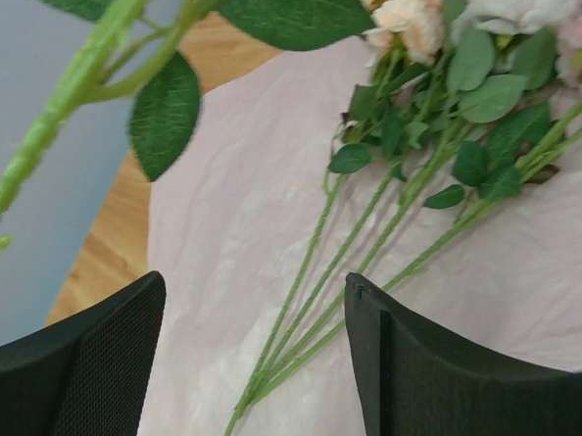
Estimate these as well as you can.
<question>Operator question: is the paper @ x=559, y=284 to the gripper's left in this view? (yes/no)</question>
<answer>No</answer>
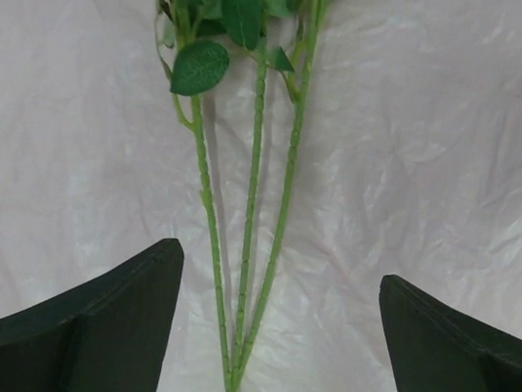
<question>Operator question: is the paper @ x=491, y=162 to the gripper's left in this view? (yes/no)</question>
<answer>No</answer>
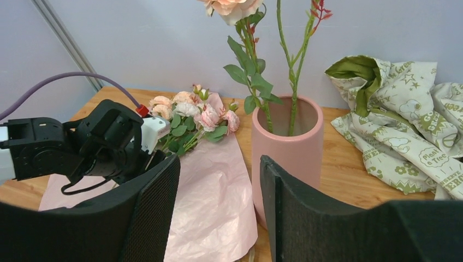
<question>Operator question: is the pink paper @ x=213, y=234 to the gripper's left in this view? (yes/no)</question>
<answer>Yes</answer>
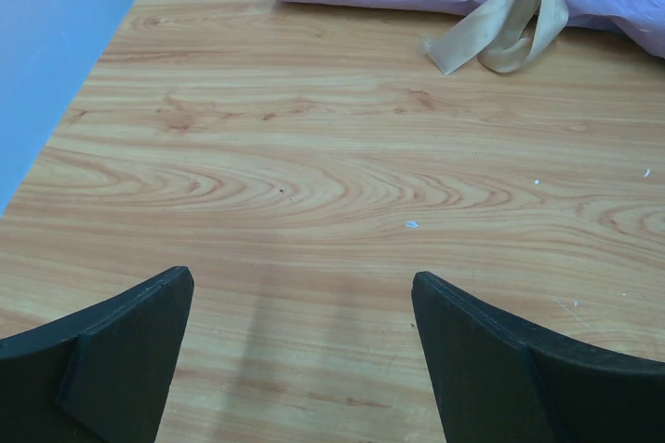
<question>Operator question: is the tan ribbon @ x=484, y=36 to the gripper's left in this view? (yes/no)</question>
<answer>No</answer>
